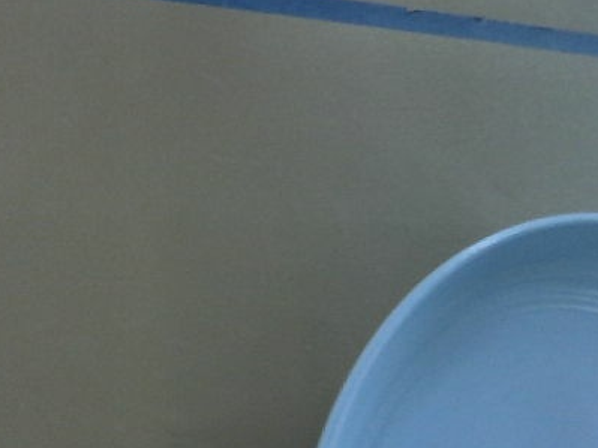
the point at <260, 408> observed depth	24 centimetres.
line length the point at <129, 324> to the point at <372, 162>	11 centimetres.
dist the point at <123, 315> to the point at <354, 51>	13 centimetres.
viewer distance to the point at <414, 162>	28 centimetres.
